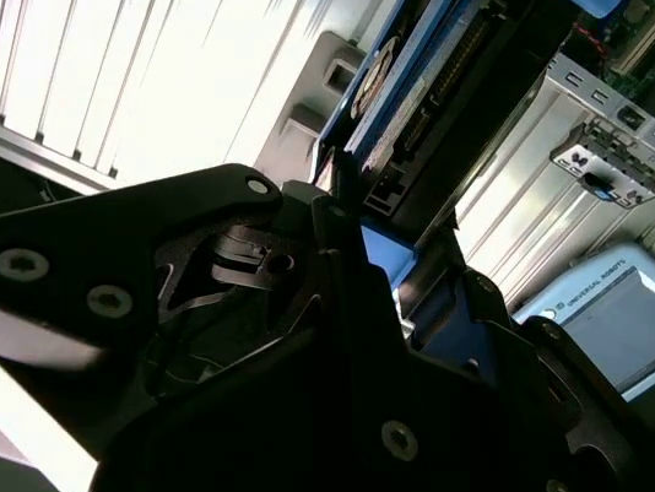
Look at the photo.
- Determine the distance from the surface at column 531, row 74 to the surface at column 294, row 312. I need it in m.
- Close to 0.083 metres.
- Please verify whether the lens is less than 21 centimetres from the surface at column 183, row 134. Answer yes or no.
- No.
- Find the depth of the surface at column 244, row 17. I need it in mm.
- Depth: 445 millimetres.
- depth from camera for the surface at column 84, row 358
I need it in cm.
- It's roughly 6.5 centimetres from the lens.
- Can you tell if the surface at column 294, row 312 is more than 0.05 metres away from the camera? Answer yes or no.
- Yes.
